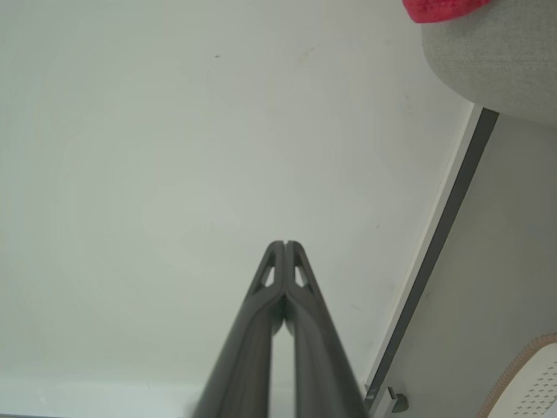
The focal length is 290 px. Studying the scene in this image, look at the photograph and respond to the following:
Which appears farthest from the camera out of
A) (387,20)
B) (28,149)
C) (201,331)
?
(201,331)

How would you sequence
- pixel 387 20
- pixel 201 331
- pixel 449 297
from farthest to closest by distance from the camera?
1. pixel 201 331
2. pixel 449 297
3. pixel 387 20

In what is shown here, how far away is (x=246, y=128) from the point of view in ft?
1.949

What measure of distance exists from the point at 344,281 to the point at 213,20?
2.156ft

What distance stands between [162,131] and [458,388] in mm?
883

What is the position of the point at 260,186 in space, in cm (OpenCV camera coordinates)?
(-4.1, -5.1, 64.9)

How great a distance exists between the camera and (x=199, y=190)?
65.2cm

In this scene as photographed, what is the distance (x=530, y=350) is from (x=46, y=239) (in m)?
0.959

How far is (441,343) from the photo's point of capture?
0.702 meters

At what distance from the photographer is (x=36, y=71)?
0.535m

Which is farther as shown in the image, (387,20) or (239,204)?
(239,204)

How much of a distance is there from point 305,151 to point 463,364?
0.617 meters

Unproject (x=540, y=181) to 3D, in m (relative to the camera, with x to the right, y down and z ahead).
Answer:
(0.469, -0.051, 0.484)

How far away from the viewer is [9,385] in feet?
2.928

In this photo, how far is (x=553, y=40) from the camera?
16.7cm

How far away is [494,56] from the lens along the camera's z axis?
223 millimetres

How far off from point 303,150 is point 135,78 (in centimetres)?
34.3

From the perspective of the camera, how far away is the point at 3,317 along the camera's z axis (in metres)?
0.775

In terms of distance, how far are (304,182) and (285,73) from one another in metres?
0.220

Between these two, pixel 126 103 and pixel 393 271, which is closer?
pixel 126 103

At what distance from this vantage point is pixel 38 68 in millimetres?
532

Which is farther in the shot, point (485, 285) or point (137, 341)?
point (137, 341)

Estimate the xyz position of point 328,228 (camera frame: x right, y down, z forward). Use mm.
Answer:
(122, 48, 699)
